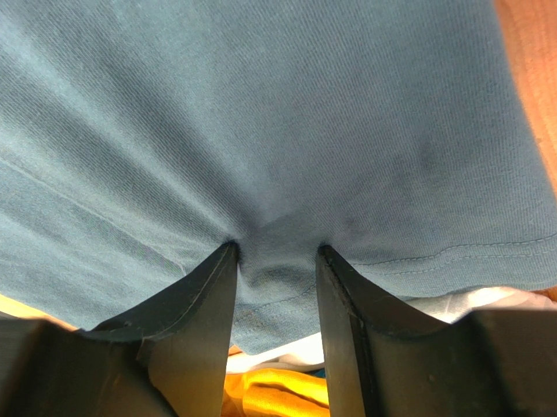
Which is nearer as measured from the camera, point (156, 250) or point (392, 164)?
point (392, 164)

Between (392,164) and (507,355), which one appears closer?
(507,355)

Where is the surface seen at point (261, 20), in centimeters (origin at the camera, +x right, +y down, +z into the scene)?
(-0.4, -4.3, 8.4)

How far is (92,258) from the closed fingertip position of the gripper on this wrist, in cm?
7.8

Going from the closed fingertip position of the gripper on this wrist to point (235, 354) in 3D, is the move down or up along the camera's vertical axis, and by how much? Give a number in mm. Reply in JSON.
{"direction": "down", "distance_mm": 74}

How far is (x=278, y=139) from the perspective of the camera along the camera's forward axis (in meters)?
0.110

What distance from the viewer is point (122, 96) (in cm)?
10.0

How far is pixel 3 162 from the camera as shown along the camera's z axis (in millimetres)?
119

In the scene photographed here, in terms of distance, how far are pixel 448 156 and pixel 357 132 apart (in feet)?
0.092

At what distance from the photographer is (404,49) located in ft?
0.286

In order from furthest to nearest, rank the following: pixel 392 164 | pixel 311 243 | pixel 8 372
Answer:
pixel 311 243 → pixel 392 164 → pixel 8 372

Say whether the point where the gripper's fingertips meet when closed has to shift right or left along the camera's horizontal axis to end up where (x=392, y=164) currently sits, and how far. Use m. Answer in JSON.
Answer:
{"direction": "right", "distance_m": 0.036}

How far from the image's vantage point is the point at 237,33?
0.087 metres

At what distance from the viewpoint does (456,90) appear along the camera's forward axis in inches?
3.71

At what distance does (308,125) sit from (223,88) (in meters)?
0.025

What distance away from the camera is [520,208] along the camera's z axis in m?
0.123

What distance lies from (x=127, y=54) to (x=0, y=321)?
78 mm

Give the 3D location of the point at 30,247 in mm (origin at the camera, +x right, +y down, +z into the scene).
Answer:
(-101, 16, 150)

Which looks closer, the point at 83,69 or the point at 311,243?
the point at 83,69

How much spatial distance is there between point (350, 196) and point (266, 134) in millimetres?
37

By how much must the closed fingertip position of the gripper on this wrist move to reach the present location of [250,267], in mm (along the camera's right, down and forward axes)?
(-10, 8, 8)

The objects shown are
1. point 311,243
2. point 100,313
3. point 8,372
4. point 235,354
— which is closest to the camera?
point 8,372

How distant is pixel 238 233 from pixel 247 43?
0.072m

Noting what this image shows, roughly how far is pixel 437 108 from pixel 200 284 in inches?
3.07

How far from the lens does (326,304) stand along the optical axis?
10.8 cm

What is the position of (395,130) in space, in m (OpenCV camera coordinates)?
(0.032, -0.022, 0.104)

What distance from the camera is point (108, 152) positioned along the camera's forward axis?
114mm
